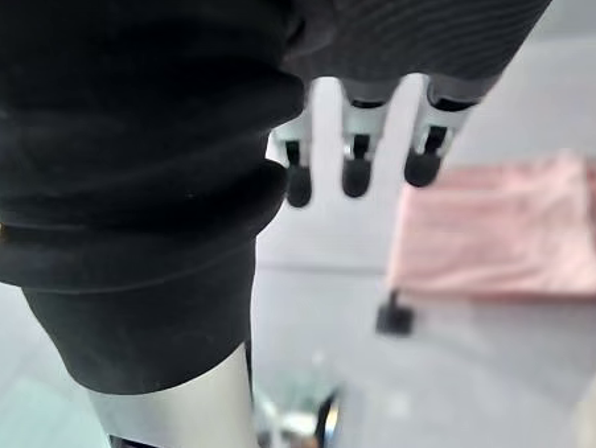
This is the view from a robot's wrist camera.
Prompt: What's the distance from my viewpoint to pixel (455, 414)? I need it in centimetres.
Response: 51.4

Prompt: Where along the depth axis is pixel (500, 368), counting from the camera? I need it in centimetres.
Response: 53.4

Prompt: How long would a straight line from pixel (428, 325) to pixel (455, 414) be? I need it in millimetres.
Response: 134

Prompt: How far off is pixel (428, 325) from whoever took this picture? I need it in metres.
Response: 0.609

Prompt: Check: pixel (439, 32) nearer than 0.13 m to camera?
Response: Yep.

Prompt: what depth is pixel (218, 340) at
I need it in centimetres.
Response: 7.2

